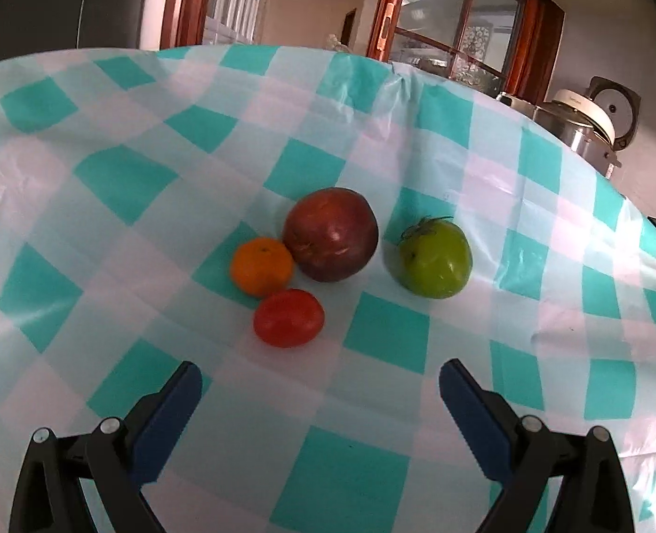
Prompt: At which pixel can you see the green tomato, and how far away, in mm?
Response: x=436, y=259, 203 millimetres

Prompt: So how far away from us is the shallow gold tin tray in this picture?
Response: I can't see the shallow gold tin tray here.

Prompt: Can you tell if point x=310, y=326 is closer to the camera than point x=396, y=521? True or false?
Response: False

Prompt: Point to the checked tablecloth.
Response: x=134, y=171

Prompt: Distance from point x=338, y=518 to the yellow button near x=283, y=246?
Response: I don't see a yellow button.

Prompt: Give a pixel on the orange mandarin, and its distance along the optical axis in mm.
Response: x=261, y=266, 186 millimetres

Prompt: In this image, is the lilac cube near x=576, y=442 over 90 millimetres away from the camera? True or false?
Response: I'd need a view that shows the lilac cube, and this one doesn't.

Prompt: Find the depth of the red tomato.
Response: About 162 millimetres

